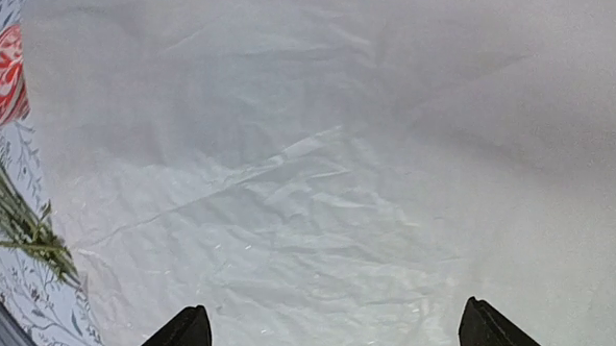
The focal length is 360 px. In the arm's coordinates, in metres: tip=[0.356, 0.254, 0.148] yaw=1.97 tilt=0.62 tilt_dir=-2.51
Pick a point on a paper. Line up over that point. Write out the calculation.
Paper: at (334, 120)
Going straight down, the gripper lands at: (368, 256)
Gap right in the picture ≈ -0.021 m
Gap up in the picture ≈ 0.092 m
Picture right, in the arm's axes = (cos(yaw), sin(yaw)) = (cos(1.97), sin(1.97)) = (-0.389, 0.921)
Picture up, in the arm's axes = (-sin(yaw), cos(yaw)) = (-0.921, -0.389)
Move = gap right × picture right + gap up × picture up = -0.021 × (-0.389, 0.921) + 0.092 × (-0.921, -0.389) = (-0.077, -0.055) m
New position = tip + move = (0.356, 0.254) + (-0.077, -0.055) = (0.279, 0.199) m
Distance to move = √((-0.077)² + (-0.055)²) = 0.095 m
Lined up before moving (within 0.02 m)? 0.095 ≥ 0.02, so no
